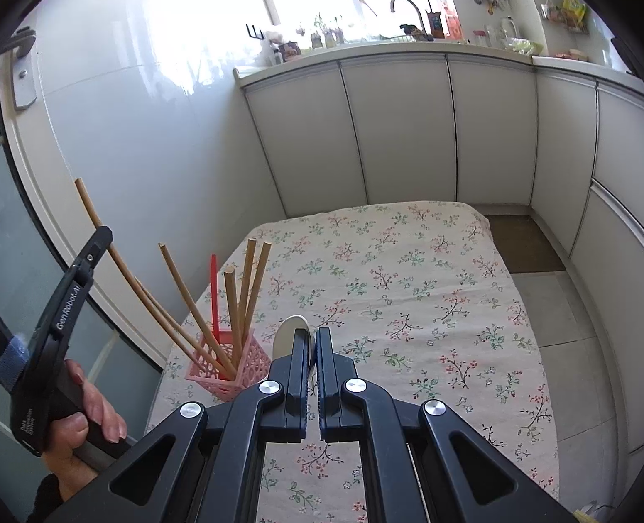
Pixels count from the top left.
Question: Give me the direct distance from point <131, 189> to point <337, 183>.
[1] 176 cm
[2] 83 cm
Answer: 2

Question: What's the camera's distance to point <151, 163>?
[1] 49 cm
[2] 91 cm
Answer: 1

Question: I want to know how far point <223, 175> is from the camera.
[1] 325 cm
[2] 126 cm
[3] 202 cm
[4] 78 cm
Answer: 4

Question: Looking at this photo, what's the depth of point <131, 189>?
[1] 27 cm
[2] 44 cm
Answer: 2

